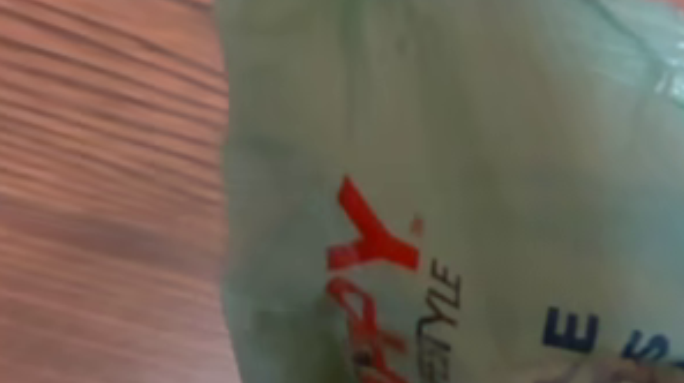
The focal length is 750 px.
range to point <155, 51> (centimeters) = 21.5
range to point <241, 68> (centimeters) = 21.4
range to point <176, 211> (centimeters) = 22.6
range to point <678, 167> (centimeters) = 19.5
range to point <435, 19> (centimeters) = 20.2
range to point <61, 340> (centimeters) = 24.0
